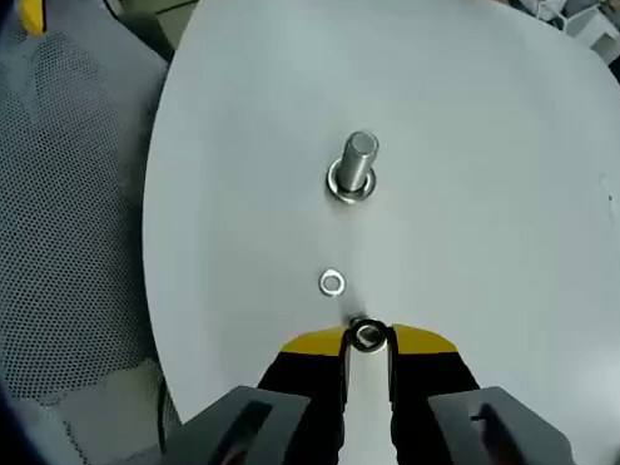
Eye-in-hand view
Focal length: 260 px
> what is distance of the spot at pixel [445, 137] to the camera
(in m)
0.217 m.
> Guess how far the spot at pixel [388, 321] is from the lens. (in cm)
18.4 cm.
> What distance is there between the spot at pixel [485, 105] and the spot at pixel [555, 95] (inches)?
7.9 in.
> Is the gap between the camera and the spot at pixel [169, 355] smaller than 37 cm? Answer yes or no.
Yes.
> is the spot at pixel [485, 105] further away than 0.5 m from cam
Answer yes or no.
No.
